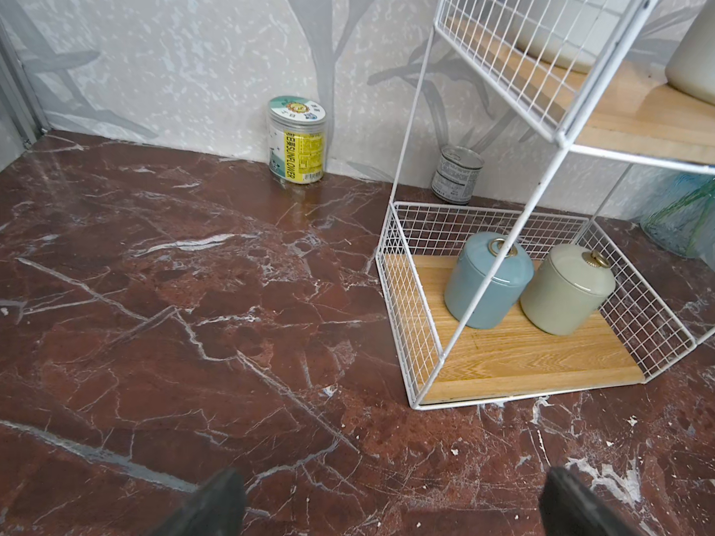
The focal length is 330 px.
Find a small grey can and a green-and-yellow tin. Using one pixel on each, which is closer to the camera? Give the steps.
Small grey can: at (457, 174), depth: about 53.9 cm
Green-and-yellow tin: at (294, 139), depth: about 45.4 cm
Depths: 45.4 < 53.9
Closer: green-and-yellow tin
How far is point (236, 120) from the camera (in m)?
0.498
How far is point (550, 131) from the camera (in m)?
0.153
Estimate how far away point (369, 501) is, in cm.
25.6
